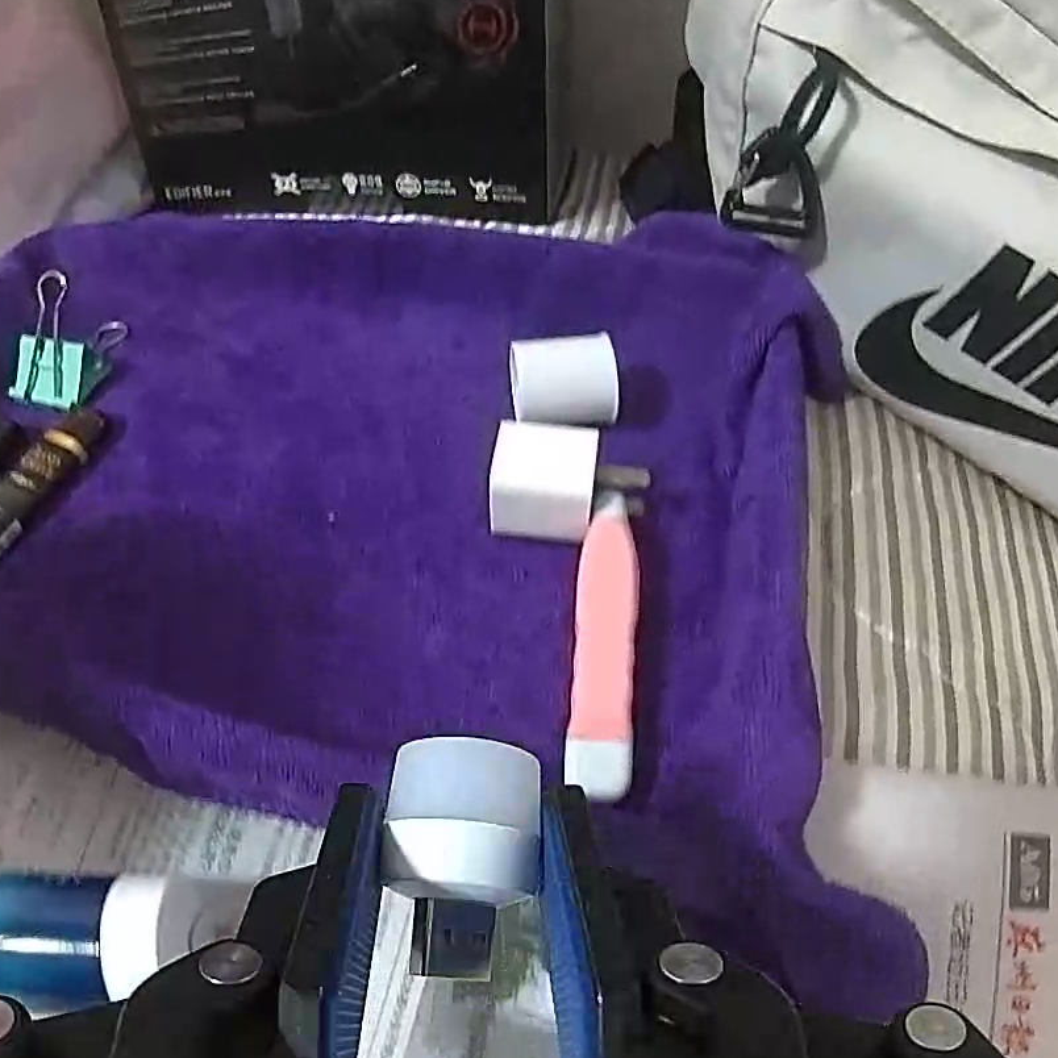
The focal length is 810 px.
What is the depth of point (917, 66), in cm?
17.7
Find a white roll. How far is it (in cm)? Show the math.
Location: (563, 382)
Endpoints: (511, 379), (619, 379)
Apparent span = 619 - 511 = 108 px
Physical span: about 3.4 cm
Distance = focal length * physical span / apparent span = 810 * 3.4 / 108 = 25.5 cm
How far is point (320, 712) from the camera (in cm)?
21.1
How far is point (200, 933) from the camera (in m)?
0.171
